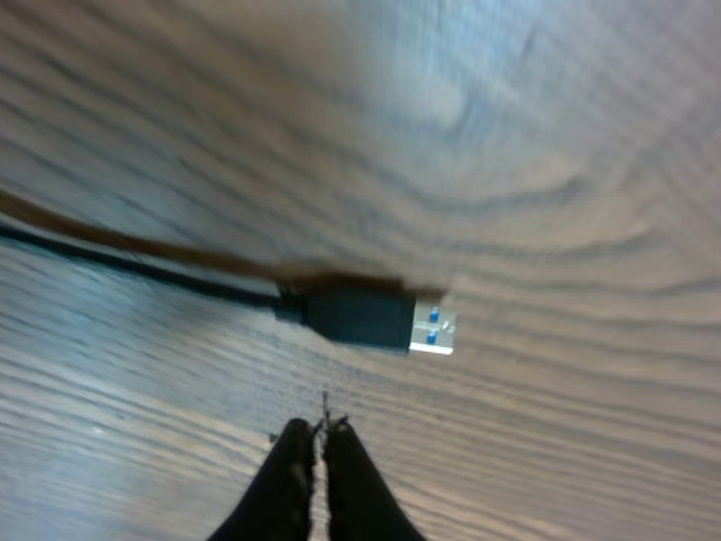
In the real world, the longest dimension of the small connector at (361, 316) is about 53 mm.
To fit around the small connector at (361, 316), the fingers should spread 17 mm.
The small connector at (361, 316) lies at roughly 137 mm from the camera.
